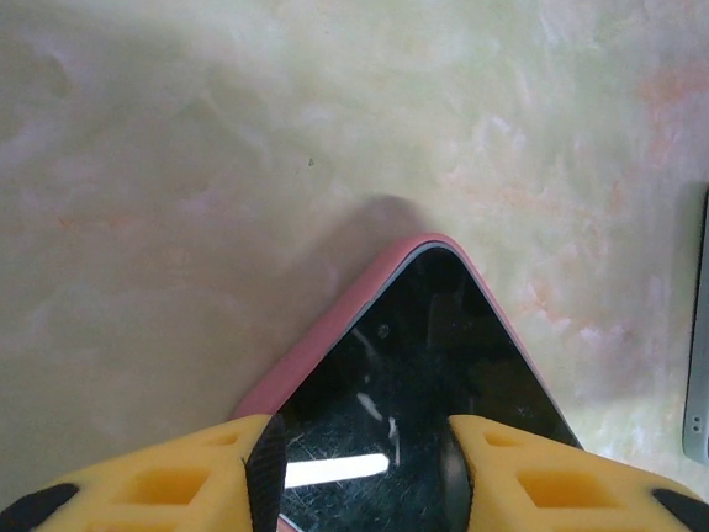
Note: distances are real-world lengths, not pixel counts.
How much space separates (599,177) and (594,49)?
4.9 centimetres

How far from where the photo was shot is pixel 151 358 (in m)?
0.092

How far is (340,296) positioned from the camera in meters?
0.118

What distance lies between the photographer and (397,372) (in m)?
0.112

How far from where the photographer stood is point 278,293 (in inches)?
4.25

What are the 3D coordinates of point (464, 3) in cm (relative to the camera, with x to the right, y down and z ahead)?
(3.2, -7.7, 14.0)

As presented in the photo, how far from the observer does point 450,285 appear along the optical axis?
0.390ft

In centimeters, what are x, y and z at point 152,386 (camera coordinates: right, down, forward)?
(-3.9, 2.3, 9.3)

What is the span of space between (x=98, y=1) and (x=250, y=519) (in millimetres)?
91

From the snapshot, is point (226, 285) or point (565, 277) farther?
point (565, 277)

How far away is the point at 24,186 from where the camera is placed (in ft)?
0.260

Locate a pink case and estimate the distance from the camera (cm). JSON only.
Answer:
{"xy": [333, 331], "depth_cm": 10.4}

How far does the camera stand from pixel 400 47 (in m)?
0.126

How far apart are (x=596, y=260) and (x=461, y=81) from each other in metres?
0.096

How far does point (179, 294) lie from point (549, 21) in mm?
153

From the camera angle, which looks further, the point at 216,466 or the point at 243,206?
the point at 243,206

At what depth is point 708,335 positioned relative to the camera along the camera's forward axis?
244mm
